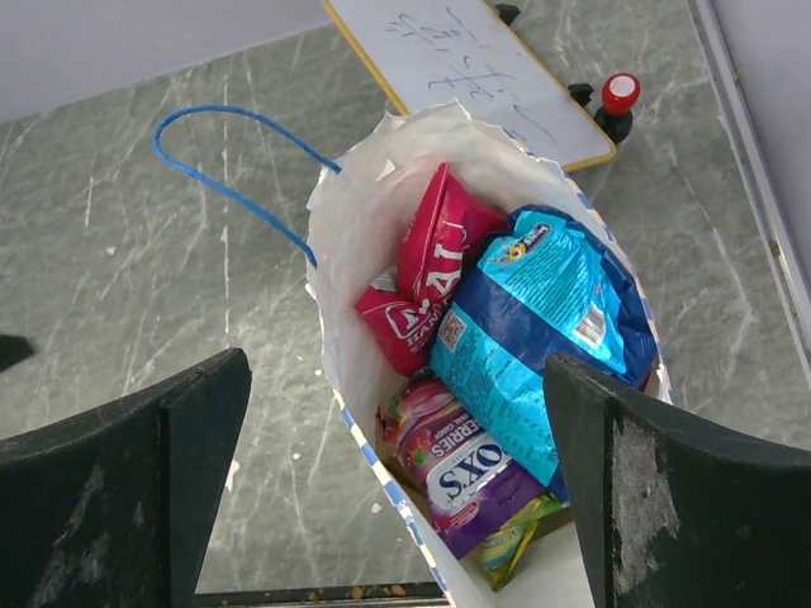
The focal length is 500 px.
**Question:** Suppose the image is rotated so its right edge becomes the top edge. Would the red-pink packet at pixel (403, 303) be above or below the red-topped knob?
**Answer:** below

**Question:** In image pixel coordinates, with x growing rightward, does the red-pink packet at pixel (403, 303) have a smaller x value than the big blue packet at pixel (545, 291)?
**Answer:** yes

